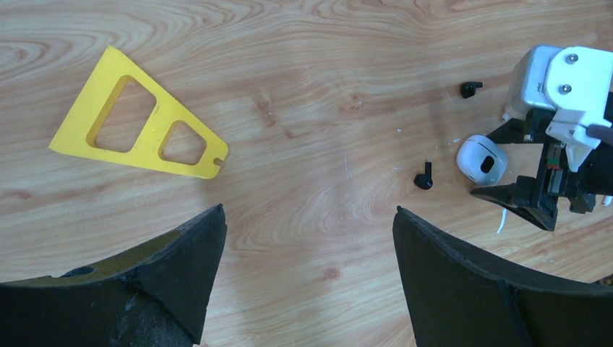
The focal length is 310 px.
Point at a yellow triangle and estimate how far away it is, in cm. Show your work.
Position in the image: (116, 70)
Edges: (78, 95), (214, 176)
Size in pixels = √((214 − 78)² + (176 − 95)²) = 158 px
Actual size ≈ 12.5 cm
Depth = focal length × actual size ÷ size in pixels = 310 × 12.5 ÷ 158 = 24.5 cm
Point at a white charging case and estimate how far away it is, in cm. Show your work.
Position in the image: (481, 160)
Edges: (463, 145), (501, 176)
Size in pixels = √((501 − 463)² + (176 − 145)²) = 49 px
Actual size ≈ 5.3 cm
Depth = focal length × actual size ÷ size in pixels = 310 × 5.3 ÷ 49 = 33.5 cm
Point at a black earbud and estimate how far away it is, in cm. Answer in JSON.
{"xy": [469, 87], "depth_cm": 34.1}
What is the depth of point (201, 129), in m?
0.27
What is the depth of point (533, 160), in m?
0.37
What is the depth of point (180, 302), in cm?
10.0
